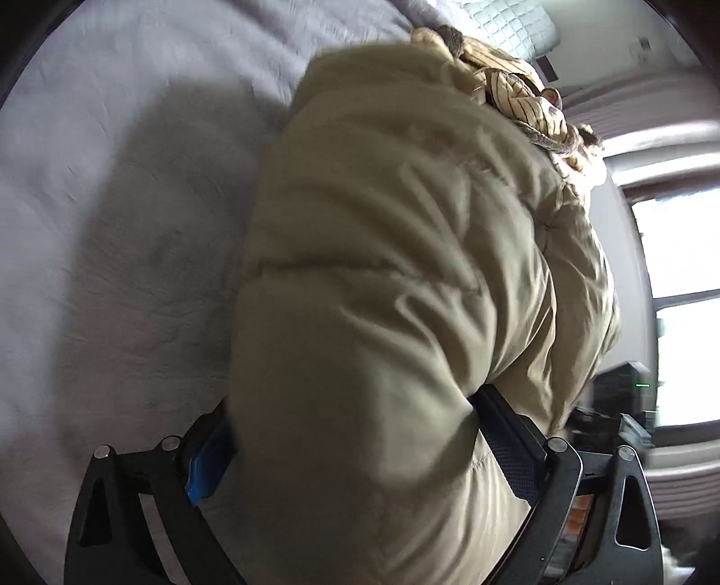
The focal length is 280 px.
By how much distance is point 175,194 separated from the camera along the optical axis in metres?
0.126

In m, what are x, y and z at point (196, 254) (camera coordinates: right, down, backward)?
(-0.093, -0.029, -0.136)

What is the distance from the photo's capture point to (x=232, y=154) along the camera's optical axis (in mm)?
155

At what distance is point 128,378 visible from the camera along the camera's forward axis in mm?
96

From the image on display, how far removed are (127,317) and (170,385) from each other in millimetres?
42

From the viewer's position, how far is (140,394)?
0.327 ft

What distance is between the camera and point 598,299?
5.30 inches

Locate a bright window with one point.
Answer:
(675,315)

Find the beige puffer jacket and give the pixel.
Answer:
(383, 293)

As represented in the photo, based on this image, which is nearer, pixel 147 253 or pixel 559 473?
pixel 559 473

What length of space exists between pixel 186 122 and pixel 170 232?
0.081 m

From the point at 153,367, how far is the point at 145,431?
35 millimetres

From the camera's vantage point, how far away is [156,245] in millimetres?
116

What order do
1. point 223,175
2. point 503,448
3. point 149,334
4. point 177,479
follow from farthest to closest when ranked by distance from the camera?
point 223,175, point 149,334, point 503,448, point 177,479

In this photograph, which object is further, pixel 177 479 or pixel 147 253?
pixel 147 253

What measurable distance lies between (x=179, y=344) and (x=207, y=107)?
0.162 meters

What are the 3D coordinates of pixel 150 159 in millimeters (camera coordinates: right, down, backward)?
(-123, -86, -110)

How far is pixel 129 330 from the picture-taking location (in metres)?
0.101

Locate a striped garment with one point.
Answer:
(527, 97)

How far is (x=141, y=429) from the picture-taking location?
9.6 centimetres
